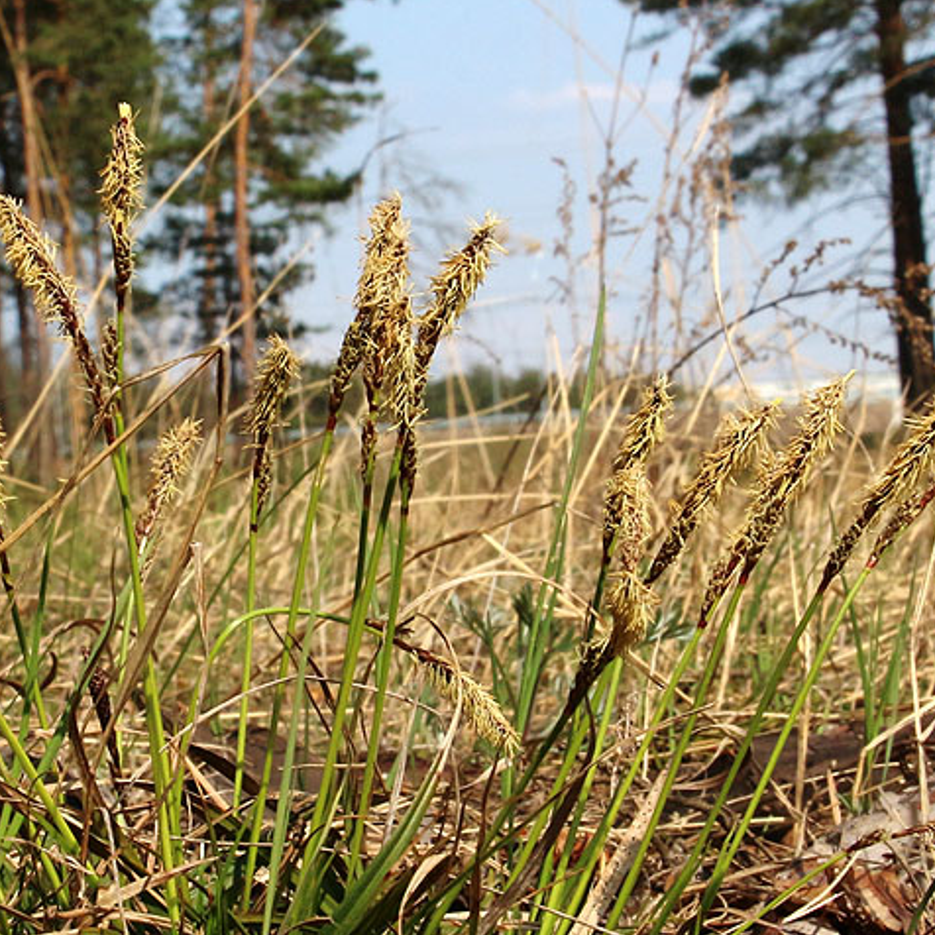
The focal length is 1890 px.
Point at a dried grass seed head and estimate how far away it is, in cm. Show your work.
Pixel: (780, 490)
Opposite edges: (702, 623), (845, 378)
Size in pixels = √((845 - 702)² + (623 - 378)²) = 284 px
Real size ≈ 2.7 cm
Depth = focal length × real size / size in pixels = 1890 × 2.7 / 284 = 18.0 cm
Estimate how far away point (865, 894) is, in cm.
24.1
